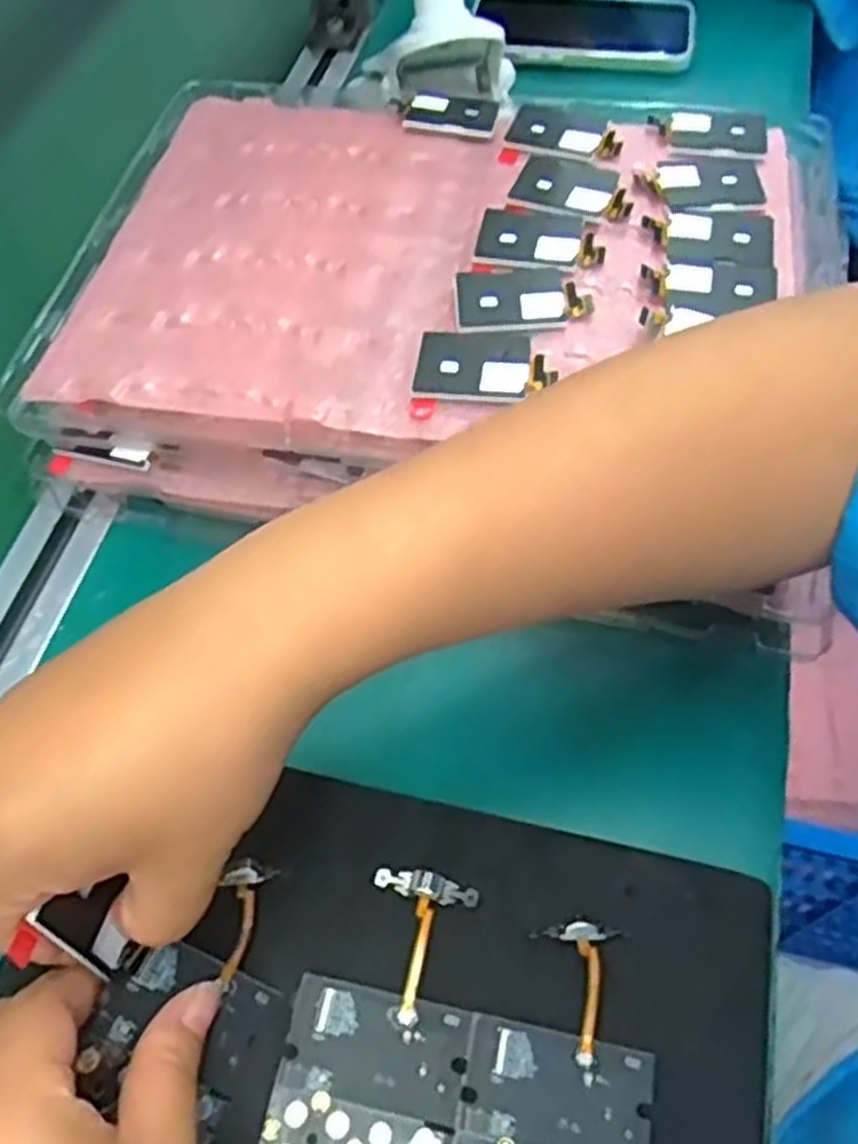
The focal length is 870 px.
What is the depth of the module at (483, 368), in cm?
35.8
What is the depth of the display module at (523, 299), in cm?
37.7
